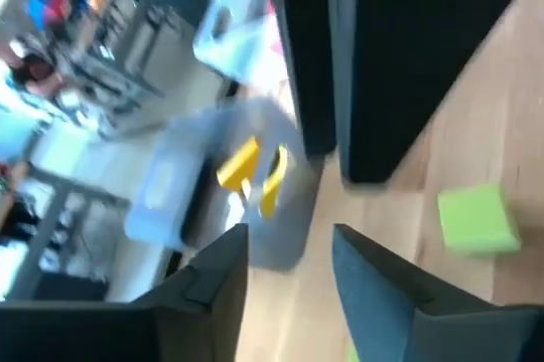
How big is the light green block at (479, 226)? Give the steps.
Actual size ~ 3.8 cm
Edge pixels: (472, 186), (484, 255)
Apparent size = sqrt((484 - 472)**2 + (255 - 186)**2) = 70 px
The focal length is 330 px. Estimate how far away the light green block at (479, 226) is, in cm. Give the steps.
Distance = focal length * actual size / apparent size = 330 * 3.8 / 70 = 17.9 cm
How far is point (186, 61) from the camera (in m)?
3.597
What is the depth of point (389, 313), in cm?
7.0
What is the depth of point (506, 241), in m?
0.161
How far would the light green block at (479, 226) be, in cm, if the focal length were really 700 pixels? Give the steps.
Distance = focal length * actual size / apparent size = 700 * 3.8 / 70 = 38.0 cm
